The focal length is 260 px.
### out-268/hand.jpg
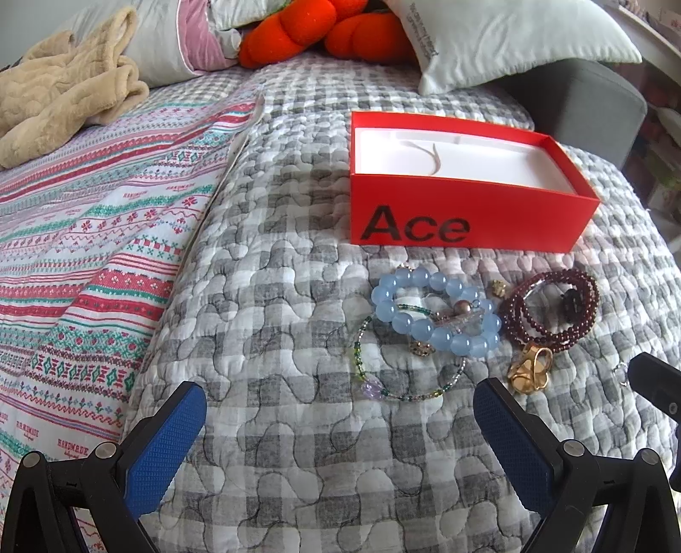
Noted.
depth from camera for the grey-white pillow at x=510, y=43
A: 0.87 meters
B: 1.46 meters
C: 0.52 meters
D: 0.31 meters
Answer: D
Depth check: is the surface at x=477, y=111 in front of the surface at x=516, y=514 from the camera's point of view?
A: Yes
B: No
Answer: B
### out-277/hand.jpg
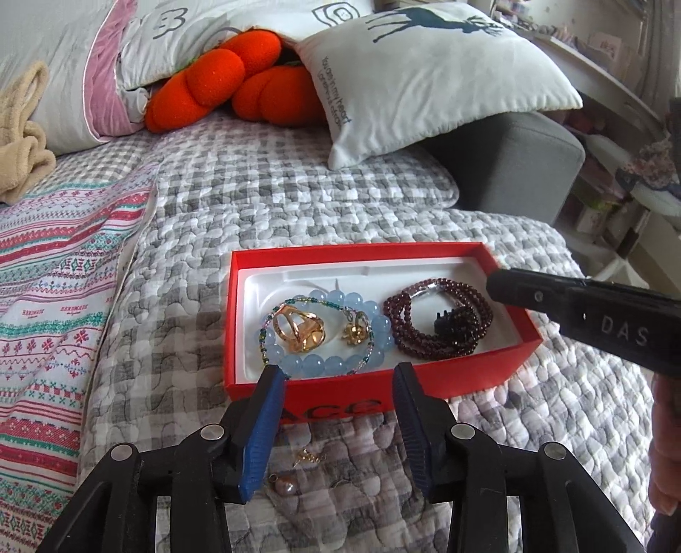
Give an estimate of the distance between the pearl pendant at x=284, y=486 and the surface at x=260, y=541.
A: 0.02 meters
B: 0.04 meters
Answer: B
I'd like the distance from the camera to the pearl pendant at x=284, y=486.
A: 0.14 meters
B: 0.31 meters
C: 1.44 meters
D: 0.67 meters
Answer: A
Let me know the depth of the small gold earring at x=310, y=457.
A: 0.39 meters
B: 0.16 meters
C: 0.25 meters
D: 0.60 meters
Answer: B
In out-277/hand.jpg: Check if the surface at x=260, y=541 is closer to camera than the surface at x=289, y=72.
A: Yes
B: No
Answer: A
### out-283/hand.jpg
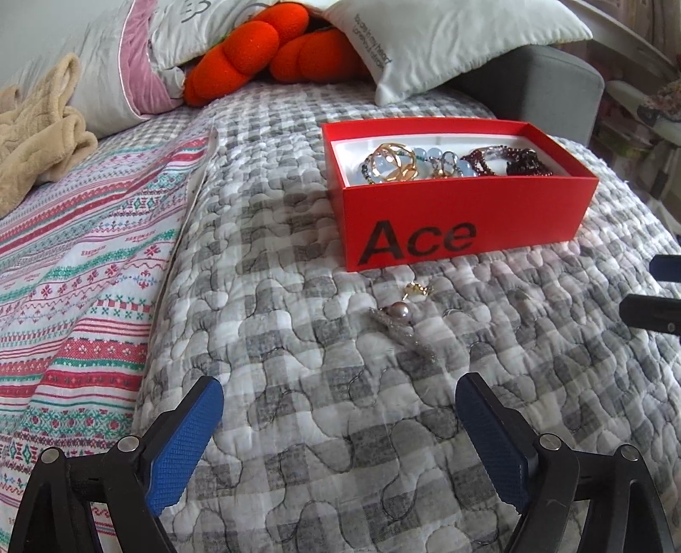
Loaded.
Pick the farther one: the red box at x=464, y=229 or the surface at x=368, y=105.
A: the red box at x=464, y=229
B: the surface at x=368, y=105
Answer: B
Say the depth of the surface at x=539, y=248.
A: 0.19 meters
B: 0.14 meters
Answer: A
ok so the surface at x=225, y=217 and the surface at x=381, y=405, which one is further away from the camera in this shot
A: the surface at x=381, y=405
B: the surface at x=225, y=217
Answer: B
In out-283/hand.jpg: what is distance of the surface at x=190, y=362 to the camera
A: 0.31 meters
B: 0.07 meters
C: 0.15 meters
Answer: C
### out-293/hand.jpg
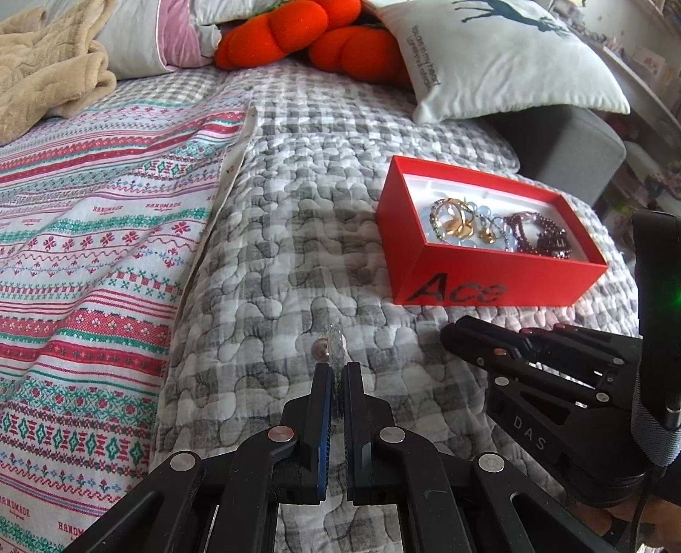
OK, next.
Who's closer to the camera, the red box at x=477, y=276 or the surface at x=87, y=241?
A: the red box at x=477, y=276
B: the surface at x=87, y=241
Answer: A
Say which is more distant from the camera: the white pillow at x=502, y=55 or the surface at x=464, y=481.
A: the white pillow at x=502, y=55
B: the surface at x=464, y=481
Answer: A
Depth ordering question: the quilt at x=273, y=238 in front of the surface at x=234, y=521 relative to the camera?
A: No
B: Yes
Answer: A
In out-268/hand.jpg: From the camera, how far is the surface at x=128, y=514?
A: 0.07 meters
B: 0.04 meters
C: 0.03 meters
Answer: B
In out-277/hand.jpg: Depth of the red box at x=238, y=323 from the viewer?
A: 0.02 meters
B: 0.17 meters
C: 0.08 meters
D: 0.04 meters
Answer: B
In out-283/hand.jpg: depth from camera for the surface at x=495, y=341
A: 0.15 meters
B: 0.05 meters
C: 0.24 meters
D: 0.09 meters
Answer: A
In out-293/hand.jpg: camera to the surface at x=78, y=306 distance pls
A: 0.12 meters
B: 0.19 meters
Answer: B
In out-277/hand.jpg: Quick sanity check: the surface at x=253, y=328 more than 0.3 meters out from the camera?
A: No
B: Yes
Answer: A
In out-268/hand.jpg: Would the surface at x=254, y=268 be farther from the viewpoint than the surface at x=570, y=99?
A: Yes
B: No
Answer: B
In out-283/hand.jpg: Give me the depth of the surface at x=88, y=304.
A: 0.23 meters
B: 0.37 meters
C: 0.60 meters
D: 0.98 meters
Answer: A
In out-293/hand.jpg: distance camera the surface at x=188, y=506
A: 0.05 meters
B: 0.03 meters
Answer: A
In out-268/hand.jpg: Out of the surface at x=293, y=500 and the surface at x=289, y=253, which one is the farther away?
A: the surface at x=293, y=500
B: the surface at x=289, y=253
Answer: B
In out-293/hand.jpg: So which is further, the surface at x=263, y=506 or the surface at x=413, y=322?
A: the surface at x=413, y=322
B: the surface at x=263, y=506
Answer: A
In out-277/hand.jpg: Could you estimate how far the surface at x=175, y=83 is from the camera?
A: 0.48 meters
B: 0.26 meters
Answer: A
